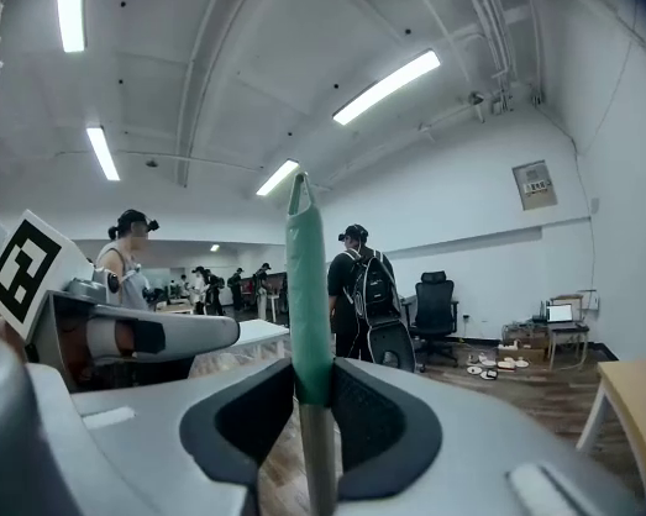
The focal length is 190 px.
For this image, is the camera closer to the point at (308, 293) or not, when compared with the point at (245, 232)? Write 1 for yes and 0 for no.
1
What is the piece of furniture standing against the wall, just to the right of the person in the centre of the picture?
It is a black office chair.
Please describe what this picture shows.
The picture shows a gripper holding an upright green-covered object in a white-walled room, with people wearing head-mounted devices, a black office chair, tables, and several pairs of footwear on the wooden floor.
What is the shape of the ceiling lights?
The ceiling lights are long, narrow rectangles.
